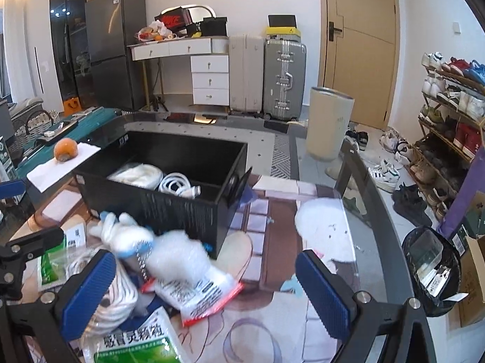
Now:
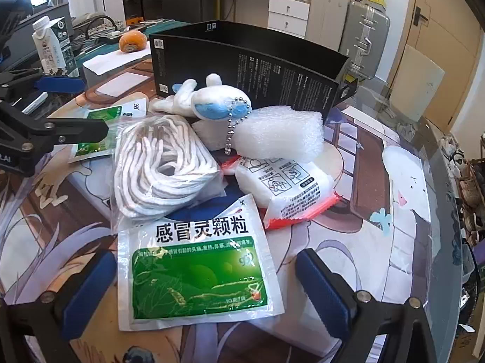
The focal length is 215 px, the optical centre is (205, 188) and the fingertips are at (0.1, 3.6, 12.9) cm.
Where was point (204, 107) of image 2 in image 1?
[118, 254]
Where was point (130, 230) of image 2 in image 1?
[88, 344]
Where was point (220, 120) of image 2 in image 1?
[133, 257]
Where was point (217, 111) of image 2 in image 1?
[128, 254]
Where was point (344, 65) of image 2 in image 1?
[236, 159]
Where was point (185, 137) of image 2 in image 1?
[114, 270]
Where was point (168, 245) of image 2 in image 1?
[113, 349]
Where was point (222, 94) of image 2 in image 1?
[128, 241]
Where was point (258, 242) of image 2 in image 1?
[172, 339]
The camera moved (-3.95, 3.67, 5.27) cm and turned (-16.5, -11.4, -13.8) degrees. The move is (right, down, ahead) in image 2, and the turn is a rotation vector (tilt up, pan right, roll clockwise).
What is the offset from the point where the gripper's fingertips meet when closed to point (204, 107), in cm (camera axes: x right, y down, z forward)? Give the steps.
Same point in image 1: (118, 254)
Lens distortion: too large to triangulate
Depth ≈ 11.7 cm
Right of the camera ≈ 0.0 cm
Down from the camera ≈ -4.6 cm
From the fingertips = (right, down, depth) - fingertips = (0.0, -4.6, 11.7) - (0.1, 3.6, 12.9) = (-0.1, -8.2, -1.2) cm
If I closed now, would that point be between the fingertips? no
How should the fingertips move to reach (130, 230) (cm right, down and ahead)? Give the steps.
Same point in image 1: (88, 344)
Lens distortion: too large to triangulate
Depth ≈ 11.5 cm
Right of the camera ≈ -4.2 cm
Down from the camera ≈ 2.4 cm
From the fingertips = (right, down, depth) - fingertips = (-4.2, 2.4, 11.5) - (0.1, 3.6, 12.9) = (-4.3, -1.2, -1.4) cm
If I closed now, would that point be between the fingertips? maybe
